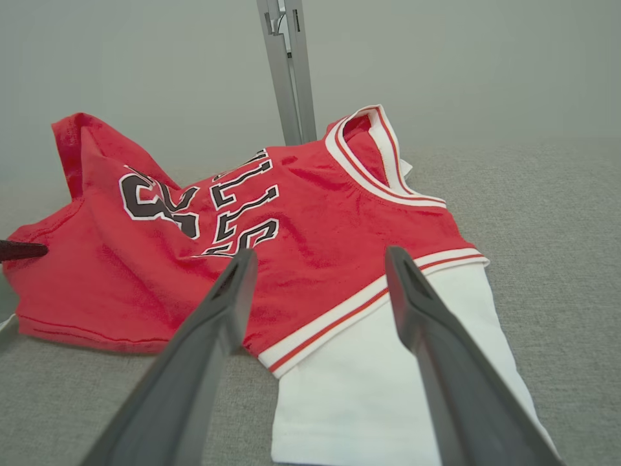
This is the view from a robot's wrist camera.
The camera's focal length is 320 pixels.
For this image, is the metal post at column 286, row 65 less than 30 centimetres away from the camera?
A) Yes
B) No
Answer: B)
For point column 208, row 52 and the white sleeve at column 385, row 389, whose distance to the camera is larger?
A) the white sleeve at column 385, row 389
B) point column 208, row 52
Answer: B)
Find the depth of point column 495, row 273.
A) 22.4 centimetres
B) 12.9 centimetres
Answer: A)
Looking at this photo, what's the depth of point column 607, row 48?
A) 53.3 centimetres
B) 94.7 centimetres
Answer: A)
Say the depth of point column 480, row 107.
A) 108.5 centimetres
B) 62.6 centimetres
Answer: B)
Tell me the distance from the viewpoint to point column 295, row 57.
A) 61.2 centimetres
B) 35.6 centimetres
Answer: A)
